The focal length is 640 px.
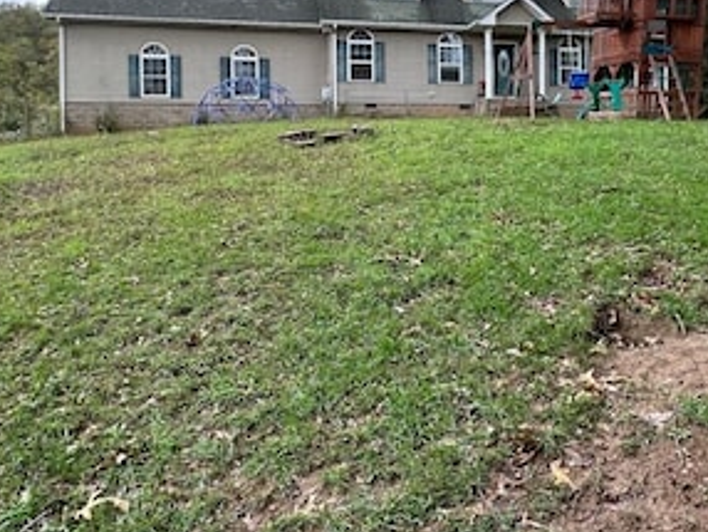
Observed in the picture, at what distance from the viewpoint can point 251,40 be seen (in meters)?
18.4

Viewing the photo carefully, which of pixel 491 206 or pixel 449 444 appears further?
pixel 491 206

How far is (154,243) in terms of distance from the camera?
6385 millimetres

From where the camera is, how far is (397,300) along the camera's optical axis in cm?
472

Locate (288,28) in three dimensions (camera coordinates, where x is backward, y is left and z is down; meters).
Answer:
(-18.32, 1.83, -7.05)

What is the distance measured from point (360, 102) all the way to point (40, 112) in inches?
395

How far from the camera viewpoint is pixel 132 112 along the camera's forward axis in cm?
1808

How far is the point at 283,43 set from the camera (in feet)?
60.9

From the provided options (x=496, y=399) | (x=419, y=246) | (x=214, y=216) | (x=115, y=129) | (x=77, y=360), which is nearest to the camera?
(x=496, y=399)

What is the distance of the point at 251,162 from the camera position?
9.64 m

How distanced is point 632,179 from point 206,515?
5.75 m

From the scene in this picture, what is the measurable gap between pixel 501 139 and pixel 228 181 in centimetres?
421

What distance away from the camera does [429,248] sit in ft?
18.1

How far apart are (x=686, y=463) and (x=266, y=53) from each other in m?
17.7

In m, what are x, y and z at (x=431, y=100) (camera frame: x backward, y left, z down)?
(-19.04, -2.48, -5.19)

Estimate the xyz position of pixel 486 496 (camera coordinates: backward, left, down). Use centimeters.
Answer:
(-293, -60, 97)

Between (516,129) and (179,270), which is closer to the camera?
(179,270)

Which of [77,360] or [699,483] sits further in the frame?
[77,360]

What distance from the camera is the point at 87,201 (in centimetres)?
817

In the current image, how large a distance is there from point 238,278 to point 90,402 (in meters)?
1.63

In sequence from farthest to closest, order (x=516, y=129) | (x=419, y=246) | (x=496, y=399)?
(x=516, y=129) → (x=419, y=246) → (x=496, y=399)

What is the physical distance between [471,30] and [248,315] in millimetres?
16256

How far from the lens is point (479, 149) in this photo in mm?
9047
